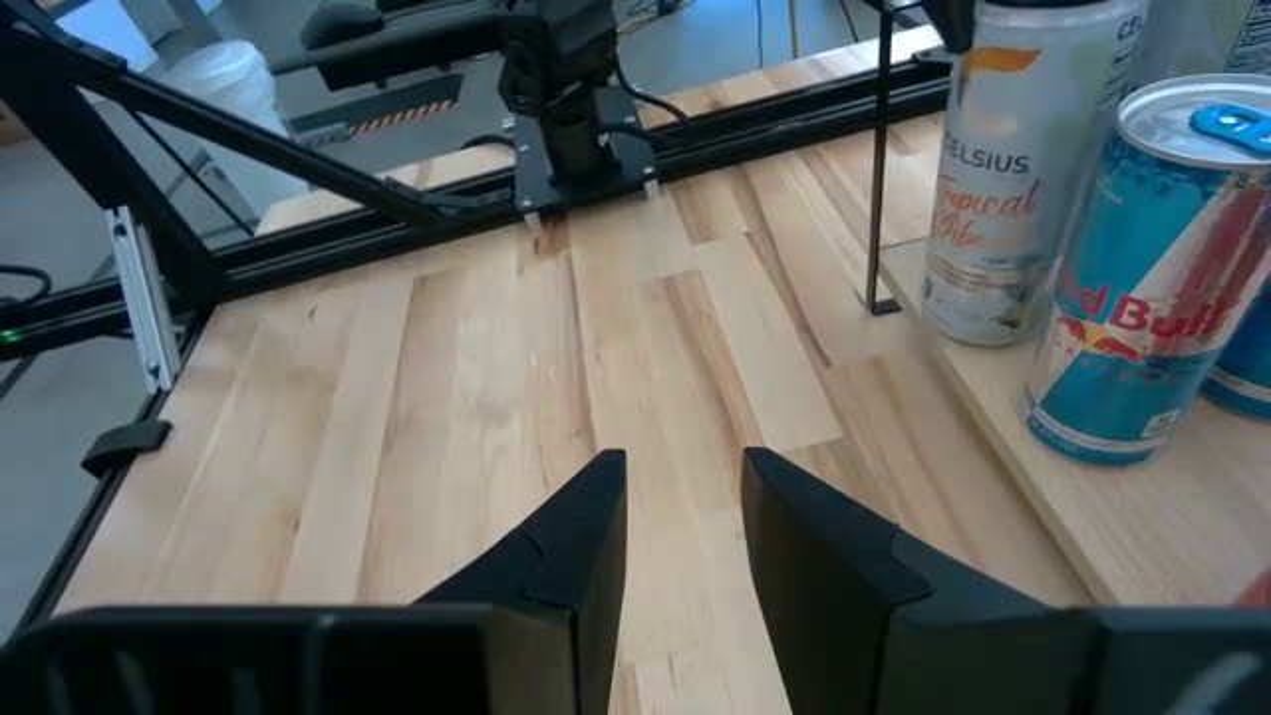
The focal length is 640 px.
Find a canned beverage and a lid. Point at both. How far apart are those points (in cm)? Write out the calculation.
Canned beverage: at (1166, 261), depth ≈ 18.9 cm
Lid: at (1188, 118), depth ≈ 18.6 cm
Gap across the image ≈ 4.2 cm
Depth gap = 18.9 − 18.6 = 0.3 cm
Distance = √(gap across the image² + depth gap²) = √(4.2² + 0.3²) = 4.2 cm
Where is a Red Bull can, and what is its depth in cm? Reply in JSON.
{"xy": [1238, 386], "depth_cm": 25.1}
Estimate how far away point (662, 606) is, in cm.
30.2
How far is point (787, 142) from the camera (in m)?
0.56
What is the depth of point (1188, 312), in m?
0.20
